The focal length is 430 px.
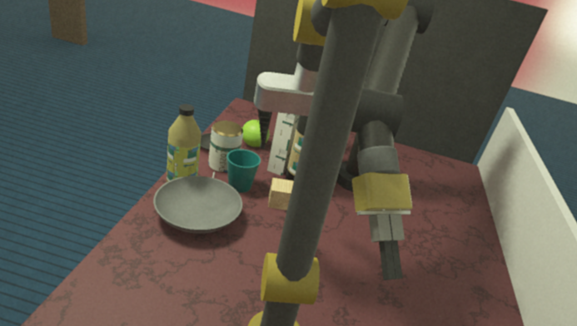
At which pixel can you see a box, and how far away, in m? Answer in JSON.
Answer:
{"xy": [282, 143], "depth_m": 1.056}

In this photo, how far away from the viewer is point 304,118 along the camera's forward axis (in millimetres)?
968

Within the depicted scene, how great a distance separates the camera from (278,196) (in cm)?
96.7

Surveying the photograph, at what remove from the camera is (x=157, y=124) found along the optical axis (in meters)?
2.800

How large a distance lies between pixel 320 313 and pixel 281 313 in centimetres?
16.8

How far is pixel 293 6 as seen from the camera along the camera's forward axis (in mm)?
1375

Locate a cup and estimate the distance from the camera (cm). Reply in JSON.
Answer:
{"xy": [241, 174], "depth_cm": 97.1}

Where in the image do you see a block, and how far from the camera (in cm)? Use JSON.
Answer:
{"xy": [280, 194], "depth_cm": 96.3}

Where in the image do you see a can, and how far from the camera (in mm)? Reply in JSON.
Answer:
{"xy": [224, 144], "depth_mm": 1016}

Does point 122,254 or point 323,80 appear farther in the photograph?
point 122,254

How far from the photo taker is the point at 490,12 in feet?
4.098

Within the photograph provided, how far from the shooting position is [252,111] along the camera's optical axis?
4.537ft

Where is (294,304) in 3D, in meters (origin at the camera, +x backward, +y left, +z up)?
(-0.603, -0.008, -0.200)

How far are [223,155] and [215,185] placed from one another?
9.5 cm

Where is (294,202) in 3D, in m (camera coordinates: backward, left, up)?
(-0.523, -0.007, -0.048)

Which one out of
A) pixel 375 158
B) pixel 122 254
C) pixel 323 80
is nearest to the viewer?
pixel 323 80

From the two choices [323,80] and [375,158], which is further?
[375,158]

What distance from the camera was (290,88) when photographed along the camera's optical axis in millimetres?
676

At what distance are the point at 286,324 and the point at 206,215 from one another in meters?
0.358

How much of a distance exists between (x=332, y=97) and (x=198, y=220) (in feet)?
1.773

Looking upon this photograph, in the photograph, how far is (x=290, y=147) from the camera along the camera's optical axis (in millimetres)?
1089
